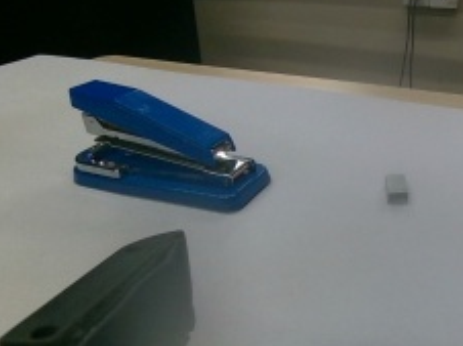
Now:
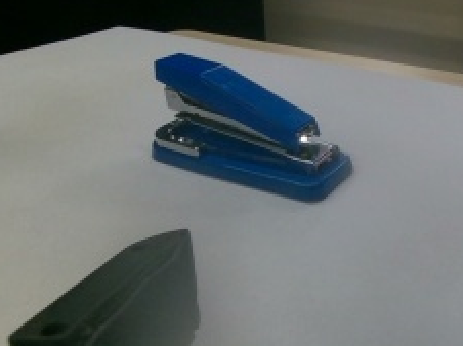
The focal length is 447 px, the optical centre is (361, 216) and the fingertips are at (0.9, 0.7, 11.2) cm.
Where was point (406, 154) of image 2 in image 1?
[323, 162]
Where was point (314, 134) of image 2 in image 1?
[230, 149]
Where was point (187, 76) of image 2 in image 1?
[103, 102]
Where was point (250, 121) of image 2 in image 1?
[167, 141]
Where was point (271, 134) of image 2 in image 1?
[188, 151]
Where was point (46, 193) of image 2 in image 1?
out of view
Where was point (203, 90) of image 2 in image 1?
[119, 114]
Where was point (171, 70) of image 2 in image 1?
[86, 97]
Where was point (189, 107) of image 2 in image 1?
[108, 131]
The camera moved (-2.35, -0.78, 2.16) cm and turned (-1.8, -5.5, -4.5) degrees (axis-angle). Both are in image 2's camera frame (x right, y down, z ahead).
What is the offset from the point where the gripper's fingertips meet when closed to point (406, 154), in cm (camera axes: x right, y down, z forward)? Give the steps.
Same point in image 1: (323, 162)
Lens distortion: small
Without the rotation = (323, 162) rotated by (1.8, 5.5, 4.5) degrees = (371, 147)
Parallax in x = 371 − 406 = -35 px
Pixels from centre = 371 − 361 = 10 px
Depth = (focal length × move right − pixels from centre × move ahead) / parallax = (447 × (-2.35) − 10 × 2.16) / (-35) = (-1050.45 − 21.6) / (-35) = -1072.05 / (-35) = 30.6 cm
Right of the camera = (x − centre x) × depth / focal length = (406 − 361) × 30.6 / 447 = 3.1 cm
Down from the camera = (y − centre y) × depth / focal length = (154 − 216) × 30.6 / 447 = -4.2 cm
Offset = (right, down, depth) − fingertips = (3.1, -4.2, 30.6) − (0.9, 0.7, 11.2) = (2.2, -4.9, 19.4) cm
Between the fingers? no
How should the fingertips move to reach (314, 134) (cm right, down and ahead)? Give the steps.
Same point in image 1: (230, 149)
Lens distortion: small
Without the rotation = (230, 149) rotated by (1.8, 5.5, 4.5) degrees = (281, 128)
Parallax in x = 281 − 314 = -33 px
Pixels from centre = 281 − 361 = -80 px
Depth = (focal length × move right − pixels from centre × move ahead) / parallax = (447 × (-2.35) − (-80) × 2.16) / (-33) = (-1050.45 − (-172.8)) / (-33) = -877.65 / (-33) = 26.6 cm
Right of the camera = (x − centre x) × depth / focal length = (314 − 361) × 26.6 / 447 = -2.8 cm
Down from the camera = (y − centre y) × depth / focal length = (134 − 216) × 26.6 / 447 = -4.9 cm
Offset = (right, down, depth) − fingertips = (-2.8, -4.9, 26.6) − (0.9, 0.7, 11.2) = (-3.7, -5.6, 15.4) cm
Between the fingers? no
